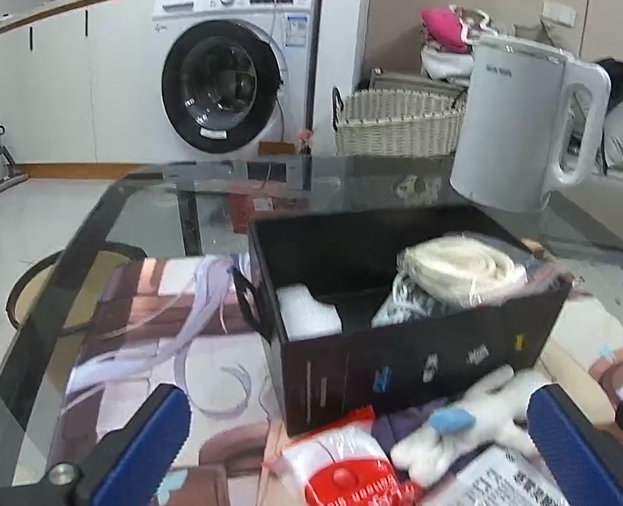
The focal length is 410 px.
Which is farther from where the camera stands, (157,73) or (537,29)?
(157,73)

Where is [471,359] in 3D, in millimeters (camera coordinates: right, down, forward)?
(90, 60, 209)

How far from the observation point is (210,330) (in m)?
0.276

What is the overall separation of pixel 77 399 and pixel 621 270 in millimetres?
535

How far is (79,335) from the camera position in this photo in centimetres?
26.6

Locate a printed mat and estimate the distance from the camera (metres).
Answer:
(152, 331), 0.271 metres

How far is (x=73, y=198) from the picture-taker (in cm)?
159.4

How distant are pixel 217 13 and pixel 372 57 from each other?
2.585 ft

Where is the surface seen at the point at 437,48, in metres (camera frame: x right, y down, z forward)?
(0.471, -0.811, 1.385)

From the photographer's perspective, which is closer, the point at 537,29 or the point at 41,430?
the point at 41,430

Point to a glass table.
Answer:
[35, 358]

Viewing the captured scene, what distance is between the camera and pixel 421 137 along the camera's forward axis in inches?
43.09

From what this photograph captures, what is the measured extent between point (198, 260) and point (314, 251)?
0.409 ft

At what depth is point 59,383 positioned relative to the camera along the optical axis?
0.224 metres

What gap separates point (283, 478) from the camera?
180 millimetres

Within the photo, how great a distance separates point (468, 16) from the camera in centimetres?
140.1

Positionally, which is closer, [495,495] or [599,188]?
[495,495]

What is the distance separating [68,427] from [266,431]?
124 mm

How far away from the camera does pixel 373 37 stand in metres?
1.635
